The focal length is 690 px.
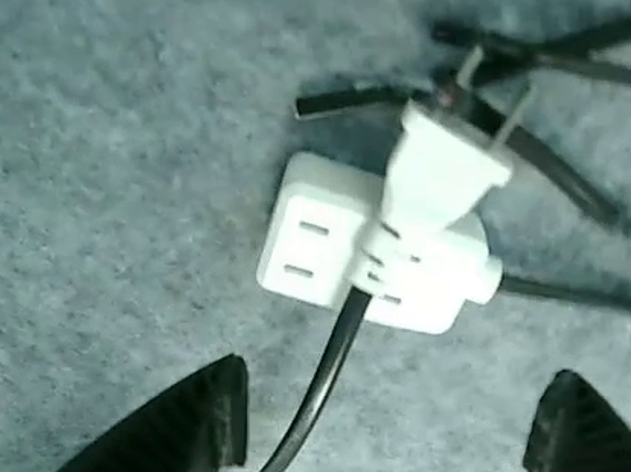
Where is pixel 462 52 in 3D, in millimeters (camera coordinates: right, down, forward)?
(31, -39, 149)

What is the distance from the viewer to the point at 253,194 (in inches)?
6.77

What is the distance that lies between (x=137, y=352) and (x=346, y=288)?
0.076 metres

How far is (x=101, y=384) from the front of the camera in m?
0.211

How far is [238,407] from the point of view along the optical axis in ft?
0.390

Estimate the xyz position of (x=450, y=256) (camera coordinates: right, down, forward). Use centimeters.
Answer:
(3.0, 0.5, 15.4)

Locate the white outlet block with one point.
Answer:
(328,241)

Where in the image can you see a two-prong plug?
[448,159]

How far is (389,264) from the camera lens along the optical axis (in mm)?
155

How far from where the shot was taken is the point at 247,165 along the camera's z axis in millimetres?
168

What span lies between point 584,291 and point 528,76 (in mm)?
60

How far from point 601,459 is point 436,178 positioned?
6.4 cm

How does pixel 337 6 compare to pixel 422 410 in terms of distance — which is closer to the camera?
pixel 337 6

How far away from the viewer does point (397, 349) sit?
19.3 cm

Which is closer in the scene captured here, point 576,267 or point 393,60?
point 393,60

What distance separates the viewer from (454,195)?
5.62 inches

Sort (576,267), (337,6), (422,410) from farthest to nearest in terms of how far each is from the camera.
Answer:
1. (422,410)
2. (576,267)
3. (337,6)

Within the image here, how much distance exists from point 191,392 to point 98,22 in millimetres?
87

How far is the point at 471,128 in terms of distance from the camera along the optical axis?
14.5 cm
